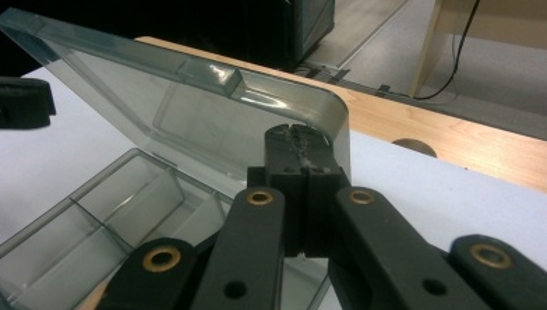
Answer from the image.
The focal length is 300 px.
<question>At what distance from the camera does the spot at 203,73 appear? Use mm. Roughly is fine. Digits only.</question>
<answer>120</answer>
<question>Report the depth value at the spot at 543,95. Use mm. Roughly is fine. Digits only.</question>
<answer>1455</answer>
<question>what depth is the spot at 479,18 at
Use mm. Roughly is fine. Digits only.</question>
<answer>1167</answer>
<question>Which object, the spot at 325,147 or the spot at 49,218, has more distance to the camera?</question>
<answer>spot at 49,218</answer>
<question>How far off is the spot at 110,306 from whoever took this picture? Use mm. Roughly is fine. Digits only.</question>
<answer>49</answer>
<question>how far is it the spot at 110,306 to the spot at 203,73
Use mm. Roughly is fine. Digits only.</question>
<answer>91</answer>
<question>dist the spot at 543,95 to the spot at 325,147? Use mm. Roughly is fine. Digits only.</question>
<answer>1876</answer>
